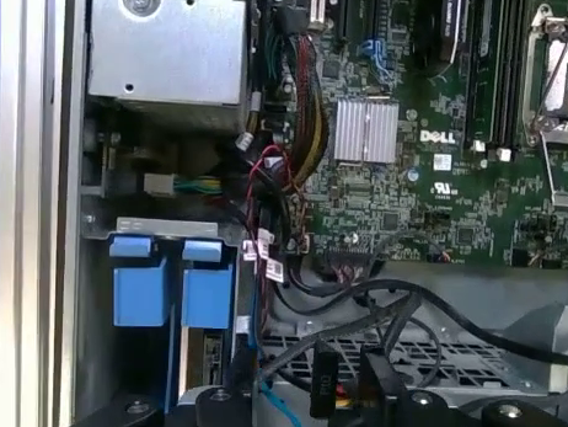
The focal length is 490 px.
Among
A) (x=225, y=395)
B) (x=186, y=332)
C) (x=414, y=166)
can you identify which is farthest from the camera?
(x=414, y=166)

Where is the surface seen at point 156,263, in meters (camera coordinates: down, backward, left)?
(0.023, -0.216, 0.057)

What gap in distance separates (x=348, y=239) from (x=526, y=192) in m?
0.140

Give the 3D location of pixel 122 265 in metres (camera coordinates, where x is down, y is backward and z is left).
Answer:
(0.023, -0.213, 0.071)

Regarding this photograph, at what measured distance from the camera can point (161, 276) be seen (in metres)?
0.212

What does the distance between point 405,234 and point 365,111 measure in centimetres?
9.3

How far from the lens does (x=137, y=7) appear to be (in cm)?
19.8

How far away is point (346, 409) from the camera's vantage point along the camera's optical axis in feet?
0.914

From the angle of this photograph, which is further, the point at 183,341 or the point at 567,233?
the point at 567,233

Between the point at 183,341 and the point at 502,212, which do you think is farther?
the point at 502,212

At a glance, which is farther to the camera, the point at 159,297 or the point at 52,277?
the point at 52,277

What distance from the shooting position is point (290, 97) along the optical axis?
0.342 metres

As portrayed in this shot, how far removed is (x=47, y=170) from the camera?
0.357 m

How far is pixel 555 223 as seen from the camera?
35.7cm

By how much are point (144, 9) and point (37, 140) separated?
20.5 centimetres

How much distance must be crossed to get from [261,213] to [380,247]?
0.322 feet

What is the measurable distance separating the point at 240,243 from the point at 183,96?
0.067 metres

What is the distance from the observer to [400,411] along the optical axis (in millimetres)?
103

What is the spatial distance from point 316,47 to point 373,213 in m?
0.124

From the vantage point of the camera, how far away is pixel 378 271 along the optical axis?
36.4cm

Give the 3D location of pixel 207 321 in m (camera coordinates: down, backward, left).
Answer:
(0.048, -0.214, 0.034)

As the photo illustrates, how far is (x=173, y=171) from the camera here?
32.3cm

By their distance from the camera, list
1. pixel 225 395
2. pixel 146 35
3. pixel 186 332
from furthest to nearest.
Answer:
pixel 186 332, pixel 146 35, pixel 225 395
